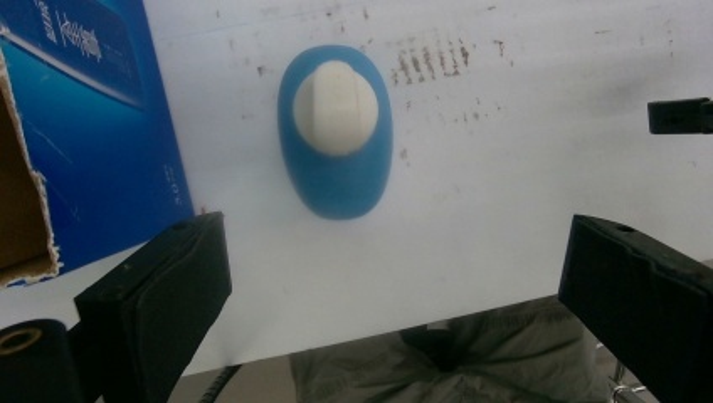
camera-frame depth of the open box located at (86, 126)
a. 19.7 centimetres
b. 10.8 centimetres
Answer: a.
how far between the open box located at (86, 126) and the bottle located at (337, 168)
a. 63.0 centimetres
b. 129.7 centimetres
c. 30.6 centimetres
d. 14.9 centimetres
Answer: d.
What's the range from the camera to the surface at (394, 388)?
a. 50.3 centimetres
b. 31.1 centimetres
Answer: a.
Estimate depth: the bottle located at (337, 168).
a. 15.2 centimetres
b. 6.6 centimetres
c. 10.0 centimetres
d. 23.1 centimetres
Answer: a.
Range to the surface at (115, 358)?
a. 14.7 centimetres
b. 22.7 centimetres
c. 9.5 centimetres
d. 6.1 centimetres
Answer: d.
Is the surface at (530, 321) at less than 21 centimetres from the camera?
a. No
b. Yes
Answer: a.
